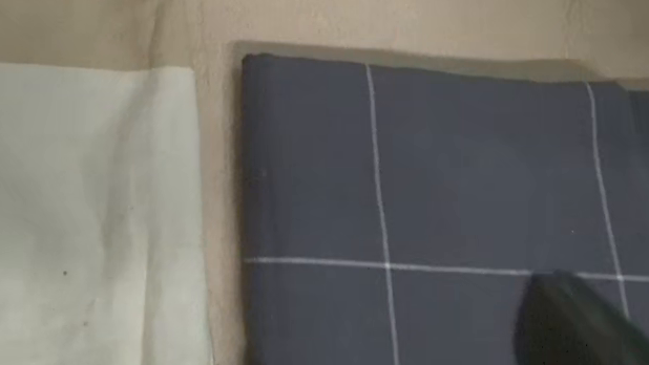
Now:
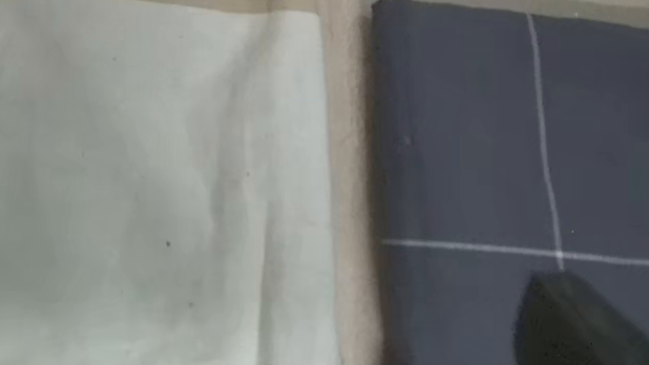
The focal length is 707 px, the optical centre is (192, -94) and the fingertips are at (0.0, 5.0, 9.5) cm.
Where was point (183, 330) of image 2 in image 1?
[78, 347]
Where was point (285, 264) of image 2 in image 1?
[163, 283]
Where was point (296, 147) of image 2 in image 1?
[173, 183]
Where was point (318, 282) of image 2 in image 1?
[192, 296]
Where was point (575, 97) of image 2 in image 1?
[405, 134]
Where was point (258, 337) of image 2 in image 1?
[141, 346]
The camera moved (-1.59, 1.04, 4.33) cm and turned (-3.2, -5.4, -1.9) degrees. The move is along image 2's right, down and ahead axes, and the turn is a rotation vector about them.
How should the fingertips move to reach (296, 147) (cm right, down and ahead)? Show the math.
In image 1: (173, 183)
Lens distortion: small
Without the rotation = (173, 183) rotated by (3.2, 5.4, 1.9) degrees = (231, 139)
Shift in x = 231 - 296 = -65 px
Pixels from centre = 231 - 192 = 39 px
Depth = (focal length * move right - pixels from centre * move ahead) / shift = (707 * (-1.59) - 39 * 4.33) / (-65) = (-1124.13 - 168.87) / (-65) = -1293 / (-65) = 19.9 cm
Right of the camera: about 2.9 cm
Down from the camera: about 6.3 cm
From the fingertips = (right, down, depth) - fingertips = (2.9, 6.3, 19.9) - (0.0, 5.0, 9.5) = (2.9, 1.3, 10.4) cm
Between the fingers? no
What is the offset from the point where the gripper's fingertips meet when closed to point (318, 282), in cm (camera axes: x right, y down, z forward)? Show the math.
In image 1: (192, 296)
Lens distortion: small
Without the rotation = (192, 296) rotated by (3.2, 5.4, 1.9) degrees = (246, 248)
Shift in x = 246 - 318 = -72 px
Pixels from centre = 246 - 192 = 54 px
Depth = (focal length * move right - pixels from centre * move ahead) / shift = (707 * (-1.59) - 54 * 4.33) / (-72) = (-1124.13 - 233.82) / (-72) = -1357.95 / (-72) = 18.9 cm
Right of the camera: about 3.4 cm
Down from the camera: about 9.4 cm
From the fingertips = (right, down, depth) - fingertips = (3.4, 9.4, 18.9) - (0.0, 5.0, 9.5) = (3.4, 4.4, 9.4) cm
Between the fingers? no
